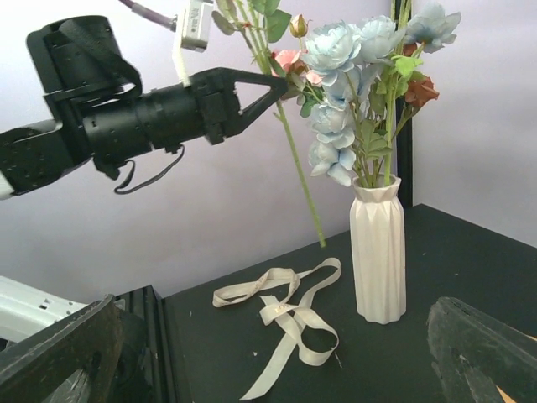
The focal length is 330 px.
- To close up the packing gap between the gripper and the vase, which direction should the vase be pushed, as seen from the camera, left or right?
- Left
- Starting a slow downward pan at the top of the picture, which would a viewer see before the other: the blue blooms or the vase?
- The blue blooms
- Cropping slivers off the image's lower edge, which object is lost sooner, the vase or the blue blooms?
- The vase
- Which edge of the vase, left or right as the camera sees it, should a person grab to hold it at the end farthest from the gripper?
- Right
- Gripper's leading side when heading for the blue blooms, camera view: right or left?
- Right
